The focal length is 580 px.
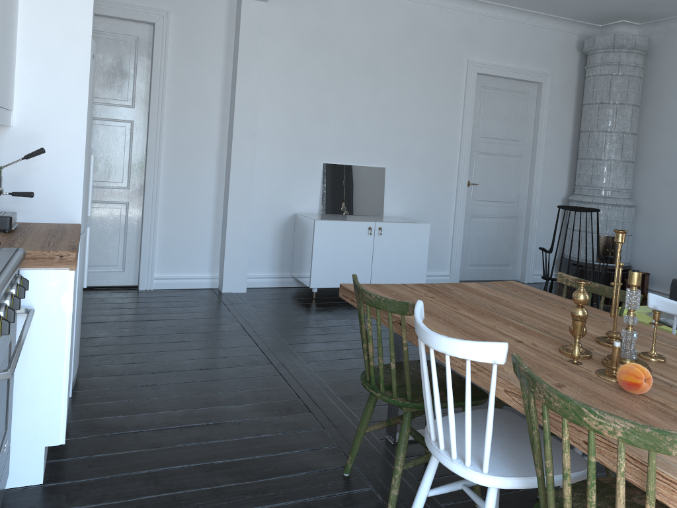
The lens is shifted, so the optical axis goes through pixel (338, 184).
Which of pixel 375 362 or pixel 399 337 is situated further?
pixel 375 362

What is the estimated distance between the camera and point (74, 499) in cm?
211

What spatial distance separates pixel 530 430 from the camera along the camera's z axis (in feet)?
4.86

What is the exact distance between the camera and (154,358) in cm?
355

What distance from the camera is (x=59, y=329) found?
7.10 ft

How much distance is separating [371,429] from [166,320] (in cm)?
240

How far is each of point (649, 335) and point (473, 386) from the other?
0.69m

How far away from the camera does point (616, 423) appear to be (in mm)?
1184

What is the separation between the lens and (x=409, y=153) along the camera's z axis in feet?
20.2

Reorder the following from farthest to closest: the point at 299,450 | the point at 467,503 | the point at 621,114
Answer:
the point at 621,114
the point at 299,450
the point at 467,503

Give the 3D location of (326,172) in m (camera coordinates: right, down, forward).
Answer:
(-0.12, -0.12, 5.79)

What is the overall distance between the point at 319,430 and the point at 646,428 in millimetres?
1903

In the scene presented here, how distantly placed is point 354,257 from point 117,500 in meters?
3.42

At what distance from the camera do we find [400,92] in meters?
6.07

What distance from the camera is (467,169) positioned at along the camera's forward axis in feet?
21.1

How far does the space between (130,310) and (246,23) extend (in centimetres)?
263

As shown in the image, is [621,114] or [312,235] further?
[621,114]

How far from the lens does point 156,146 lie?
16.8ft

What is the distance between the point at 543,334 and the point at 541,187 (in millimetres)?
5012

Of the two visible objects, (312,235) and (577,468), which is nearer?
(577,468)

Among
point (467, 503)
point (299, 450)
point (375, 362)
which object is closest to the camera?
point (467, 503)

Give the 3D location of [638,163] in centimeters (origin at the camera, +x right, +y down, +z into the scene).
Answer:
(348, -24, 676)

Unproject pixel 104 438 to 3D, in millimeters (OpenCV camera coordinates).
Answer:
(-1026, 1110, 2549)
